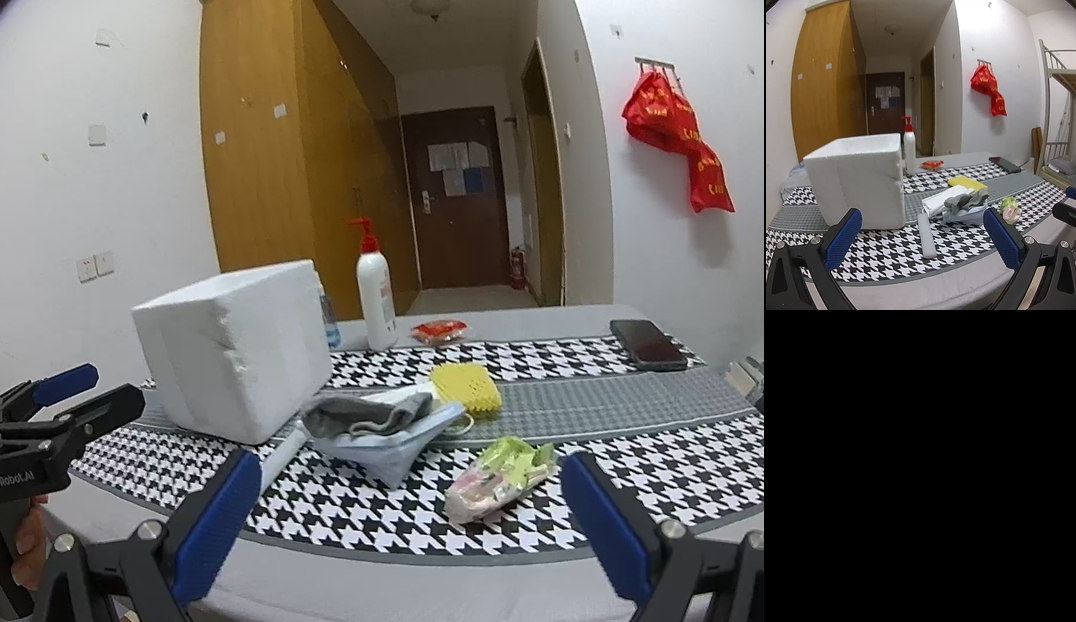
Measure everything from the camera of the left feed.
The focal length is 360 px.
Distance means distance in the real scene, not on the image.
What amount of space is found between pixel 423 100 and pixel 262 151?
9.044ft

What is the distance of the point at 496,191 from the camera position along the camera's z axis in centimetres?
364.9

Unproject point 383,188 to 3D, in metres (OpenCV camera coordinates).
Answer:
(0.000, -1.007, 2.826)

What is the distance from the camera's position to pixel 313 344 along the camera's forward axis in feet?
1.44

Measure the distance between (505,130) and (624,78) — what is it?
267.5 centimetres

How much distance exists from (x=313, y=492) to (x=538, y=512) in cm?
17.9

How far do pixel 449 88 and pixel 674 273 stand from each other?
3.30m

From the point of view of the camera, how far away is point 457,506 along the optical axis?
0.686 feet

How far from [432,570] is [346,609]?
0.194 ft

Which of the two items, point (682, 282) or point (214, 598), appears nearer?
point (214, 598)

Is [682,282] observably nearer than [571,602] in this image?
No

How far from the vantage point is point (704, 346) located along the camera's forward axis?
1151mm

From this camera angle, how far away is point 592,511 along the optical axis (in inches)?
2.90

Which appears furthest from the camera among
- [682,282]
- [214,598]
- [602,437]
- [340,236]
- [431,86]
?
[431,86]

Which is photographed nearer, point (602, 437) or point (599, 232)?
point (602, 437)

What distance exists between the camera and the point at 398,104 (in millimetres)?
3616

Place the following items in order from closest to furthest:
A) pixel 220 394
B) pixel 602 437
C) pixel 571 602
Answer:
pixel 571 602 → pixel 602 437 → pixel 220 394

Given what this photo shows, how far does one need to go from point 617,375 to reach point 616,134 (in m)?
1.21

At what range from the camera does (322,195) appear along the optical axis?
5.528 feet

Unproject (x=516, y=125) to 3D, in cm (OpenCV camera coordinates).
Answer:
(128.7, -187.9, 305.8)

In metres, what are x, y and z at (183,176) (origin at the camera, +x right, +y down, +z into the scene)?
(-0.975, -0.677, 1.481)

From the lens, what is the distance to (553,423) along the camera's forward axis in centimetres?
30.0

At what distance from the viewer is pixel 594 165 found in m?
1.28
